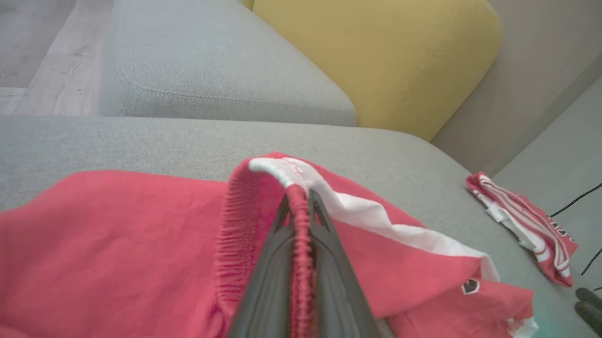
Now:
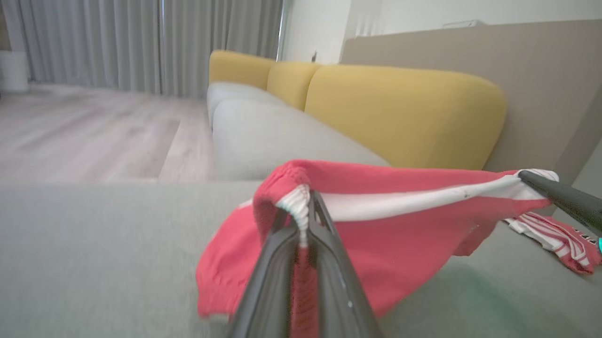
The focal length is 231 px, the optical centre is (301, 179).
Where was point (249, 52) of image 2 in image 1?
out of view
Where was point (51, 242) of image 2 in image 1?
out of view
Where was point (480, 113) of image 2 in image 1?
[473, 48]
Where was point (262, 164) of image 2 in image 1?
[155, 82]
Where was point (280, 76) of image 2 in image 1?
out of view
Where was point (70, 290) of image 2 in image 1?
out of view
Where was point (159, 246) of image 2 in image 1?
out of view
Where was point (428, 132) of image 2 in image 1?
[407, 64]
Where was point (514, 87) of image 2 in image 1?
[515, 22]
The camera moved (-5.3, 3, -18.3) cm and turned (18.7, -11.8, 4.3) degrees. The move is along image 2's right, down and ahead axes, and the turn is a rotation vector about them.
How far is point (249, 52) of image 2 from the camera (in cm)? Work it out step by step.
Match in image 1: out of view, so can't triangulate
Depth ~ 327.4 cm
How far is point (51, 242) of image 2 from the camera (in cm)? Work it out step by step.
Match in image 1: out of view, so can't triangulate
Depth ~ 22.0 cm
